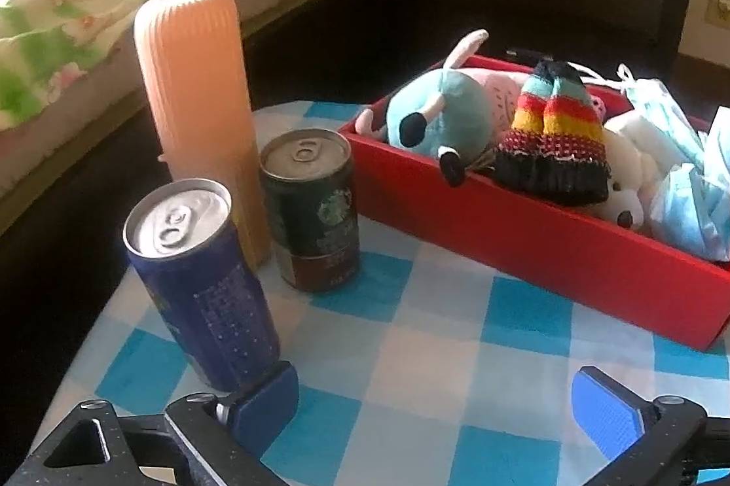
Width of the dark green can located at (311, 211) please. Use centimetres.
5.0 centimetres.
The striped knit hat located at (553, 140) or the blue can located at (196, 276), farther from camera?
The striped knit hat.
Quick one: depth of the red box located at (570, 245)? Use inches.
11.2 inches.
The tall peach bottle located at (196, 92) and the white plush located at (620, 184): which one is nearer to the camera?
The tall peach bottle.
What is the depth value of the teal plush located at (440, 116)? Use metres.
0.308 metres.
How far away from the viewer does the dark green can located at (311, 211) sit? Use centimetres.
26.3 centimetres.
